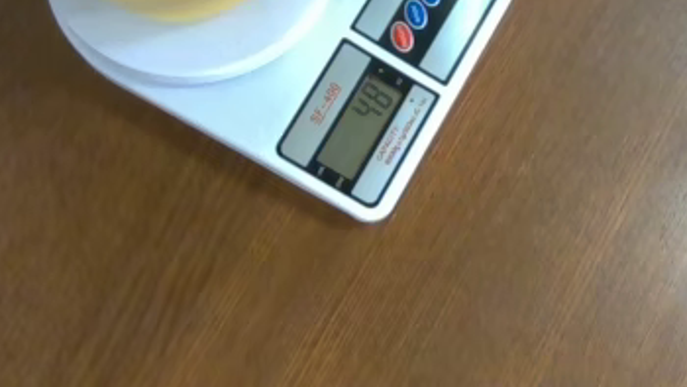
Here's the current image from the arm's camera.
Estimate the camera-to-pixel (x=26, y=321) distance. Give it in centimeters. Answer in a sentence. The camera is separated from pixel (x=26, y=321) by 31.9 cm.
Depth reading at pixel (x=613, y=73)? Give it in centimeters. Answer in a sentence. The distance from the camera to pixel (x=613, y=73) is 33.6 cm.
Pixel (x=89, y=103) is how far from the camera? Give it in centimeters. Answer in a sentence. Pixel (x=89, y=103) appears at a camera distance of 34.6 cm.
